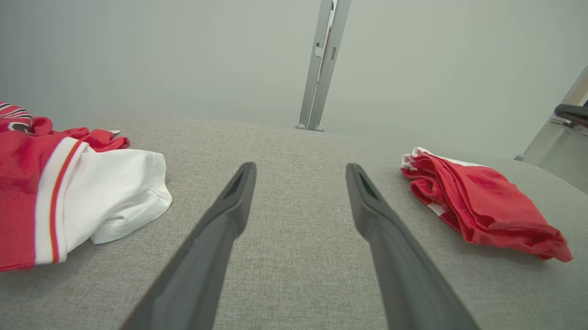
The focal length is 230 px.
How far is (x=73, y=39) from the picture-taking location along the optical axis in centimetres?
59.3

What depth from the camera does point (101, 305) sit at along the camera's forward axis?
152mm

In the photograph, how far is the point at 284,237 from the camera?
0.727ft

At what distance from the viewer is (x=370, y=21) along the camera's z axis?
2.101 ft

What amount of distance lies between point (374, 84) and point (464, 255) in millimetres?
618

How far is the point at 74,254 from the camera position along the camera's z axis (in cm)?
17.6

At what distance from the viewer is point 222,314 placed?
16.3cm

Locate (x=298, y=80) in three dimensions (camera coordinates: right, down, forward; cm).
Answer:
(1.5, -24.7, 72.0)

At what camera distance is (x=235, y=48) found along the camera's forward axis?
65.3 centimetres

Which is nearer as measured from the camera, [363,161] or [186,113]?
[363,161]

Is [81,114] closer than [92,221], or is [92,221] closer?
[92,221]

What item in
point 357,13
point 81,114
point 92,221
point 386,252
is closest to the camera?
point 386,252

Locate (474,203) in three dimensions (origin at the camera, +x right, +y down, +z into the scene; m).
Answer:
(0.196, 0.051, 0.238)

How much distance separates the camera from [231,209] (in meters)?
0.08

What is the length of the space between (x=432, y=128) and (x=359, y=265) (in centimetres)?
81.6

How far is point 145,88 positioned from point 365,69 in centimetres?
69.5

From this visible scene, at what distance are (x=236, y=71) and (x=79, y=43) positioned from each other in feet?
1.45

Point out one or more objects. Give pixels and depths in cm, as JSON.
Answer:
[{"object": "jersey", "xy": [59, 192], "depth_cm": 17.8}, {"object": "garment", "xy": [482, 206], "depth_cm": 23.8}]
